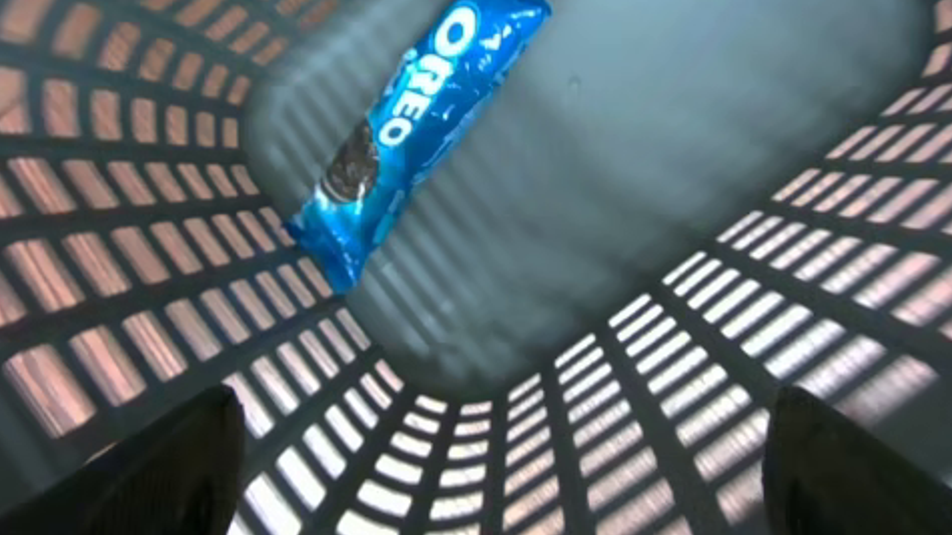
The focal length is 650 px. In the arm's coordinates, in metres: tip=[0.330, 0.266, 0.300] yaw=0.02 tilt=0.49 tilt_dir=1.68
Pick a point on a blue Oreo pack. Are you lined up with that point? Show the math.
Blue Oreo pack: pixel (455, 67)
Going straight down, the gripper lands at: (517, 265)
Error right in the image ≈ -0.033 m
Error up in the image ≈ 0.108 m
Image right, in the arm's axes = (cos(yaw), sin(yaw)) = (cos(0.02), sin(0.02)) = (1.000, 0.020)
Image up, in the arm's axes = (-sin(yaw), cos(yaw)) = (-0.020, 1.000)
Move = error right × image right + error up × image up = -0.033 × (1.000, 0.020) + 0.108 × (-0.020, 1.000) = (-0.035, 0.107) m
Target = tip + move = (0.330, 0.266) + (-0.035, 0.107) = (0.295, 0.373) m
Length of the move = √((-0.035)² + 0.107²) = 0.113 m
Lined up (within 0.02 m)? 0.113 ≥ 0.02, so no
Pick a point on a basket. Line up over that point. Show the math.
Basket: pixel (784, 187)
Going straight down, the gripper lands at: (517, 265)
Error right in the image ≈ 0.143 m
Error up in the image ≈ 0.045 m
Image right, in the arm's axes = (cos(yaw), sin(yaw)) = (cos(0.02), sin(0.02)) = (1.000, 0.020)
Image up, in the arm's axes = (-sin(yaw), cos(yaw)) = (-0.020, 1.000)
Move = error right × image right + error up × image up = 0.143 × (1.000, 0.020) + 0.045 × (-0.020, 1.000) = (0.142, 0.048) m
Target = tip + move = (0.330, 0.266) + (0.142, 0.048) = (0.472, 0.314) m
Length of the move = √(0.142² + 0.048²) = 0.150 m
Lined up to begin with (within 0.02 m)? 0.150 ≥ 0.02, so no
